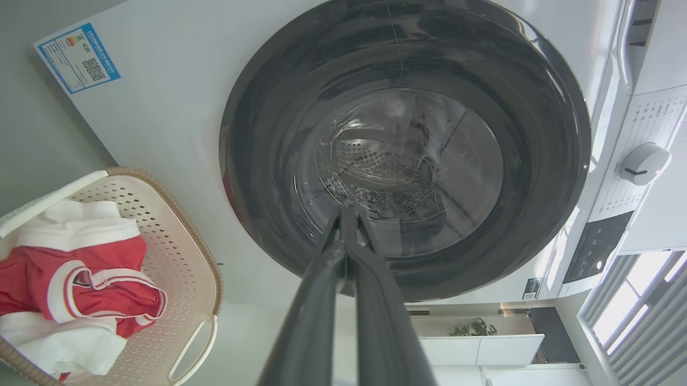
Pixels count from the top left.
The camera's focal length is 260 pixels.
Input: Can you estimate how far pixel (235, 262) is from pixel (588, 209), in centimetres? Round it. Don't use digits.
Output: sixty-two centimetres
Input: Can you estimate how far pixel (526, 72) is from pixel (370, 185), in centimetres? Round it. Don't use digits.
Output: twenty-six centimetres
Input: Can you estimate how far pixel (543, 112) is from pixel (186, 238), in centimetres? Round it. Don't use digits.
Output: fifty-three centimetres
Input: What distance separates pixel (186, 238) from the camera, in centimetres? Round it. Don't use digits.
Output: forty-three centimetres
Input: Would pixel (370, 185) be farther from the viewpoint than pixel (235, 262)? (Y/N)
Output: N
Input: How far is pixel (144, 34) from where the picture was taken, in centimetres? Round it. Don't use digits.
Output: thirty-one centimetres
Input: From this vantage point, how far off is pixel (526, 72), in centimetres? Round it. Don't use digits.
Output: twenty-five centimetres
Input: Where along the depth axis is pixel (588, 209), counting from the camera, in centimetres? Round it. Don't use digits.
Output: thirty-seven centimetres
